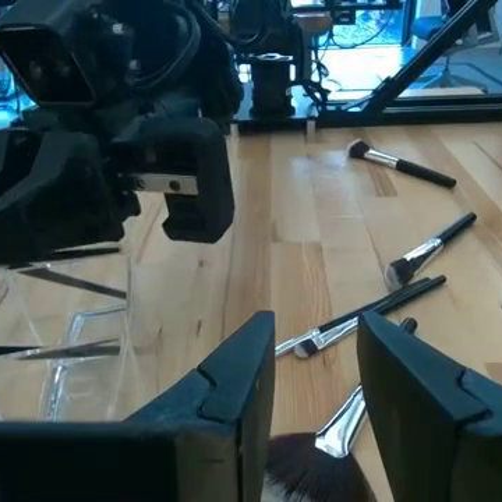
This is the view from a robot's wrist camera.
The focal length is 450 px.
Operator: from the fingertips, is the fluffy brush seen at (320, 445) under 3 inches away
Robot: Nope
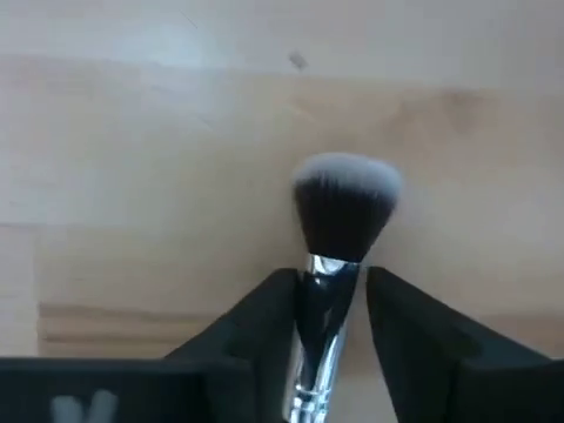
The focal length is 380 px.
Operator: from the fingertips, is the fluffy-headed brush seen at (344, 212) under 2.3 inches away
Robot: Yep
